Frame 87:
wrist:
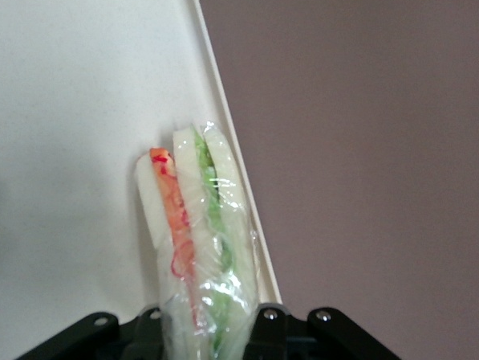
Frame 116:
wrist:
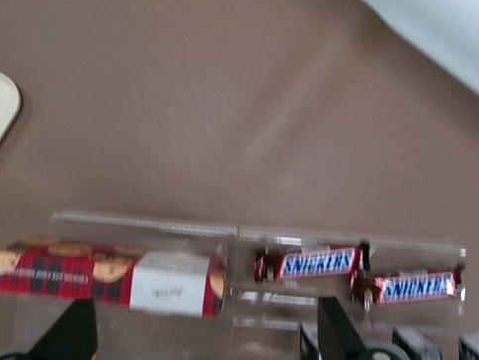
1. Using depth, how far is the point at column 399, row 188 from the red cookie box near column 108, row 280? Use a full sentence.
As the crow flies, the point at column 399, row 188 to the red cookie box near column 108, row 280 is 14.7 inches.
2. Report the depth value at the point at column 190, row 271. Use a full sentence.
Measured from the camera, the point at column 190, row 271 is 15.6 inches away.
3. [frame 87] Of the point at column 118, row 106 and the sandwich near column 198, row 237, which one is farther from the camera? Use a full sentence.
Given the sandwich near column 198, row 237 and the point at column 118, row 106, the farther one from the lens is the point at column 118, row 106.
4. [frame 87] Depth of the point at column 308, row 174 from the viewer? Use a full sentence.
From the lens, the point at column 308, row 174 is about 8.8 inches away.
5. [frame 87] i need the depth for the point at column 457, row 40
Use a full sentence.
The camera depth at the point at column 457, row 40 is 11.4 inches.
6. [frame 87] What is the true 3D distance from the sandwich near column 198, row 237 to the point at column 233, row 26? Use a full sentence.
The distance of the sandwich near column 198, row 237 from the point at column 233, row 26 is about 6.2 inches.
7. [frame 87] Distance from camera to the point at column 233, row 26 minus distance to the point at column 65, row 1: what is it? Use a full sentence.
The additional distance from the camera to the point at column 233, row 26, beyond the point at column 65, row 1, is 1.4 inches.
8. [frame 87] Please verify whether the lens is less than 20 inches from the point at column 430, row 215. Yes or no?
Yes.
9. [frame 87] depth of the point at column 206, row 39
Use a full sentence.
From where the picture was taken, the point at column 206, row 39 is about 8.2 inches away.
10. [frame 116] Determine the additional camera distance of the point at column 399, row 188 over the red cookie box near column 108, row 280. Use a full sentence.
The distance from the camera to the point at column 399, row 188 exceeds that to the red cookie box near column 108, row 280 by 4.8 inches.
